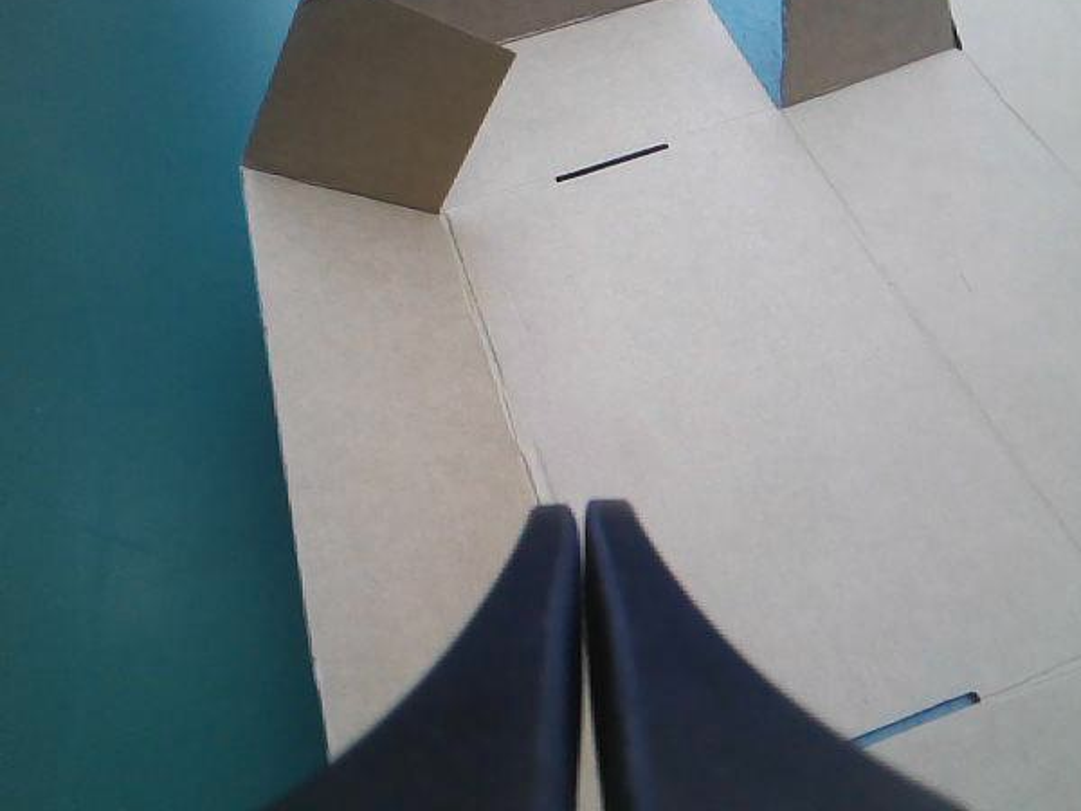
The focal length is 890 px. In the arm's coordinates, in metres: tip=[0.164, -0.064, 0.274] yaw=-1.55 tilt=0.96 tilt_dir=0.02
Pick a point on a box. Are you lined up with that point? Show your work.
Box: pixel (721, 361)
Where the gripper would land if it went straight down: (583, 790)
Error right in the picture ≈ 0.065 m
Error up in the picture ≈ 0.162 m
Picture right, in the arm's axes = (cos(yaw), sin(yaw)) = (cos(-1.55), sin(-1.55)) = (0.021, -1.000)
Picture up, in the arm's axes = (-sin(yaw), cos(yaw)) = (1.000, 0.021)
Move = error right × picture right + error up × picture up = 0.065 × (0.021, -1.000) + 0.162 × (1.000, 0.021) = (0.163, -0.062) m
Target = tip + move = (0.164, -0.064) + (0.163, -0.062) = (0.327, -0.126) m
Distance to move = √(0.163² + (-0.062)²) = 0.174 m
Lined up (within 0.02 m)? 0.174 ≥ 0.02, so no
